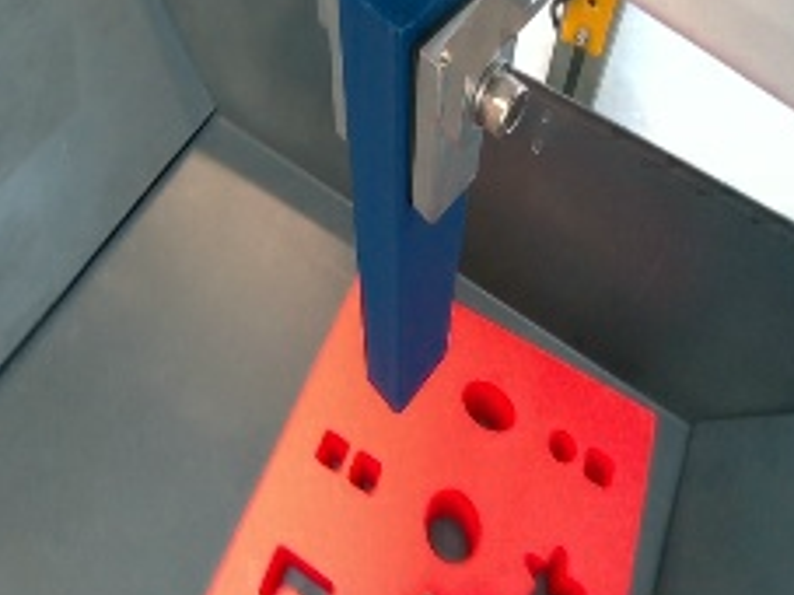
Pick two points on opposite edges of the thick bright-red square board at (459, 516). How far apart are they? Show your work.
True size ≈ 24.5 cm
Edges: (258, 483), (635, 546)
Size in the image = √((635 - 258)² + (546 - 483)²) = 382 px
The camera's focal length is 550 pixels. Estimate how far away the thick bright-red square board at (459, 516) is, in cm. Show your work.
Depth = focal length · true size / size in the image = 550 · 24.5 / 382 = 35.3 cm
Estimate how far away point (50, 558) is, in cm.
38.7
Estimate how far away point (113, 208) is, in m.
0.503
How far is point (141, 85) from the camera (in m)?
0.525
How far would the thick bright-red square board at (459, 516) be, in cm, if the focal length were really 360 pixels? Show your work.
Depth = focal length · true size / size in the image = 360 · 24.5 / 382 = 23.1 cm
